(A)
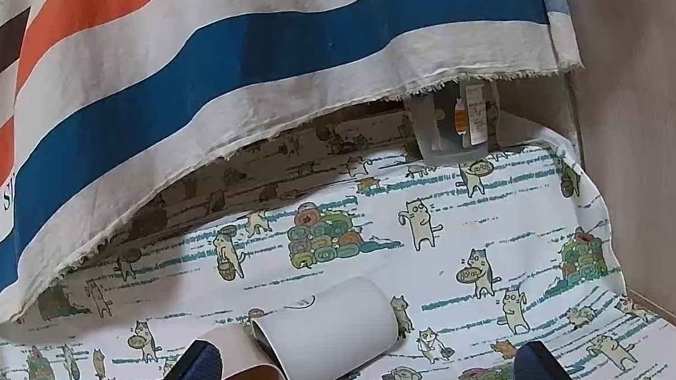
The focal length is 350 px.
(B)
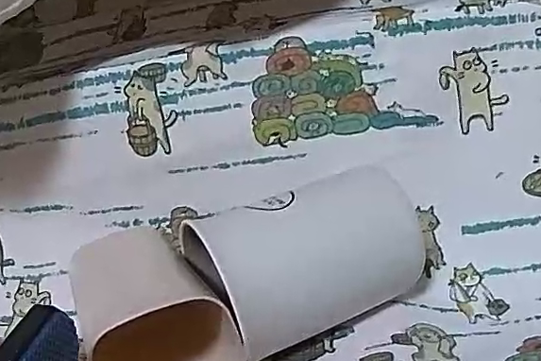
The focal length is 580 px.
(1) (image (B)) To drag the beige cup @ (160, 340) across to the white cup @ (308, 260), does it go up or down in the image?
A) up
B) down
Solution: A
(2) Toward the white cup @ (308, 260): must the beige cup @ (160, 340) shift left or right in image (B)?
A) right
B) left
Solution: A
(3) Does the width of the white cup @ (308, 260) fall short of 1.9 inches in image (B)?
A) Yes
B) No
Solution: B
